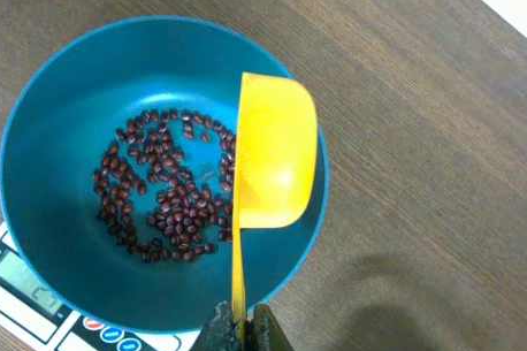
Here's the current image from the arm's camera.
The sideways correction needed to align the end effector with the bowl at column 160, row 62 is 6 cm left.
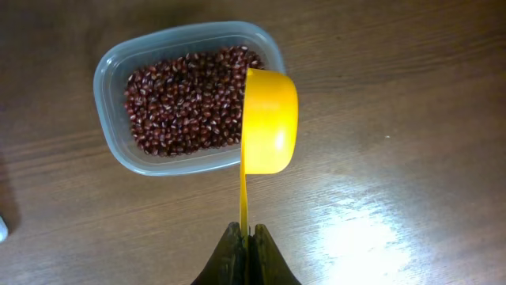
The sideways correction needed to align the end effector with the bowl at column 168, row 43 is 7 cm left.
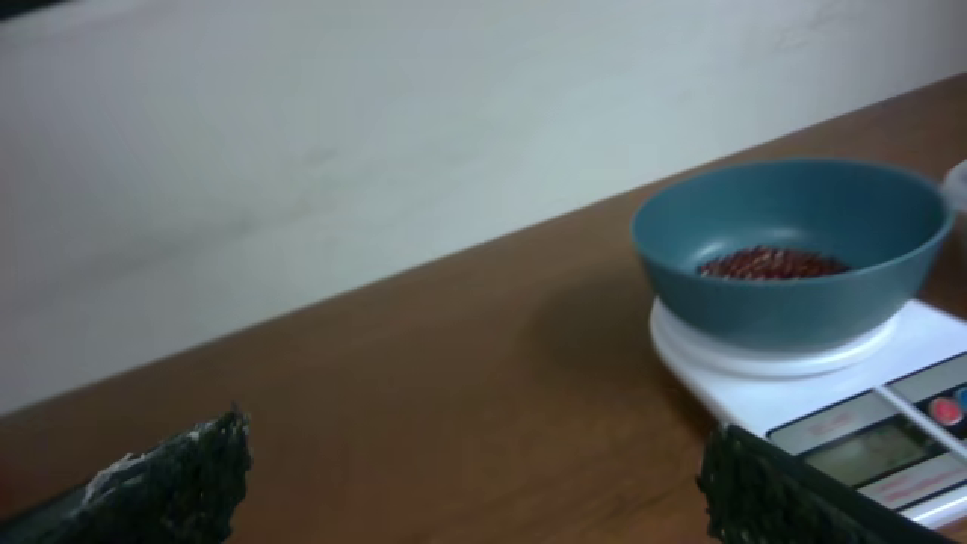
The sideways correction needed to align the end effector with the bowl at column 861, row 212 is 25 cm right.
